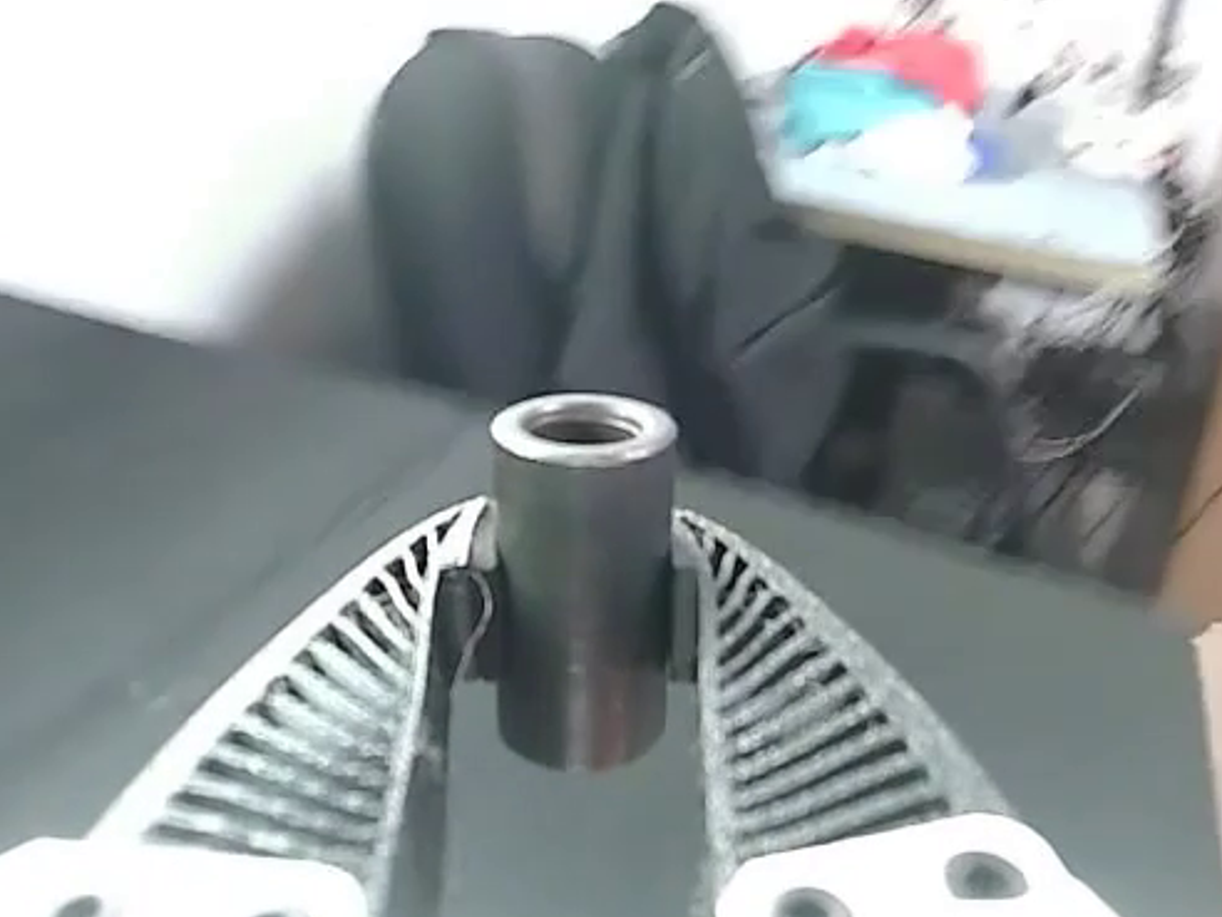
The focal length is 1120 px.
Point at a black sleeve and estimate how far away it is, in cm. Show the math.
Pixel: (579, 610)
Edge pixels: (576, 769), (584, 394)
Size in pixels = √((584 - 576)² + (769 - 394)²) = 375 px
Actual size ≈ 4.2 cm
Distance from the camera = focal length × actual size / size in pixels = 1120 × 4.2 / 375 = 12.5 cm
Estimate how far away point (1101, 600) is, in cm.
39.2
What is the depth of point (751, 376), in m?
0.768
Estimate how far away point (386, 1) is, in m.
0.881
